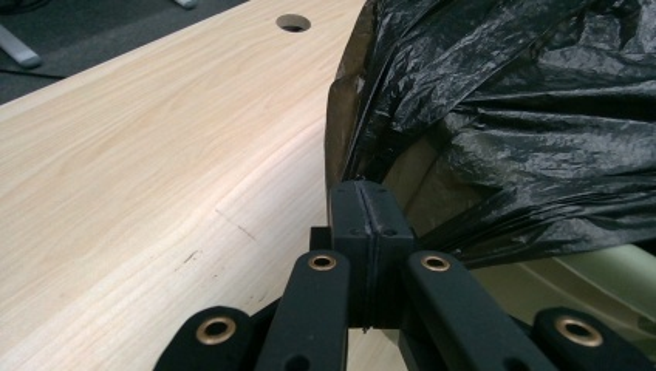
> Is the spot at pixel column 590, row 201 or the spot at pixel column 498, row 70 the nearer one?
Of the spot at pixel column 590, row 201 and the spot at pixel column 498, row 70, the lower depth value goes to the spot at pixel column 590, row 201.
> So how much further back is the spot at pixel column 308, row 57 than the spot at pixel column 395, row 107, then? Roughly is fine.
The depth of the spot at pixel column 308, row 57 exceeds that of the spot at pixel column 395, row 107 by 295 millimetres.
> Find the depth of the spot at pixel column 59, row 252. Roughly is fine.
The camera is separated from the spot at pixel column 59, row 252 by 251 millimetres.
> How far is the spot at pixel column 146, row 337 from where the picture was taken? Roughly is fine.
The depth at the spot at pixel column 146, row 337 is 226 millimetres.
